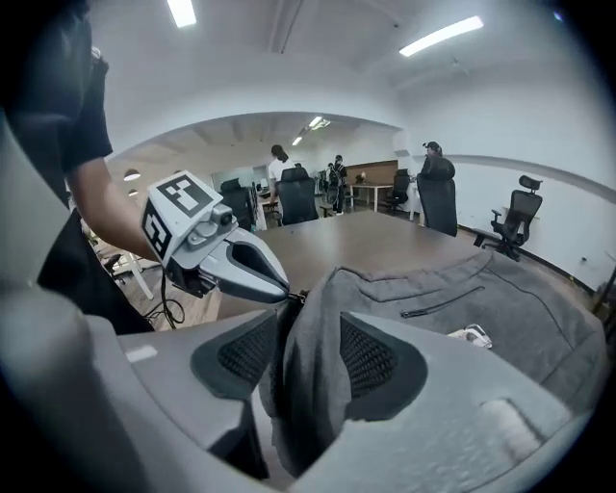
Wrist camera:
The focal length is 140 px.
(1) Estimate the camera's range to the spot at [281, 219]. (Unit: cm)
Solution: Around 171.0 cm.
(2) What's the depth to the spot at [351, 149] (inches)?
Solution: Around 168.3 in.
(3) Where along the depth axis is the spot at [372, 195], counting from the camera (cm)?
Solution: Around 416.2 cm.
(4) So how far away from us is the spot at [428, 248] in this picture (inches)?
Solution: Around 15.0 in.
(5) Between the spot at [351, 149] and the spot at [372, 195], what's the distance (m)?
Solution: Around 1.737 m.
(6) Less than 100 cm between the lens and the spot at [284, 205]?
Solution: No.
